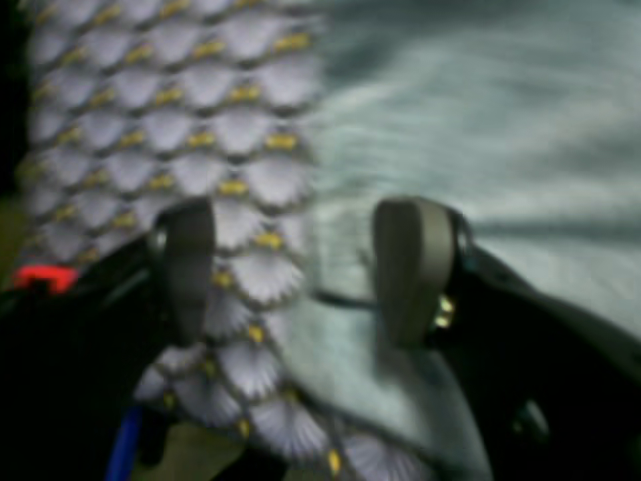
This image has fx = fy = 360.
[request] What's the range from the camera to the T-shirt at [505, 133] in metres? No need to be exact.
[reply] Around 0.13 meters.
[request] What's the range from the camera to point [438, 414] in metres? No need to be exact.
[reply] Around 0.13 meters.
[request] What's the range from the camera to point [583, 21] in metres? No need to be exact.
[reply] Around 0.12 meters.
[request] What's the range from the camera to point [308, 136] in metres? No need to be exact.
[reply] Around 0.15 meters.
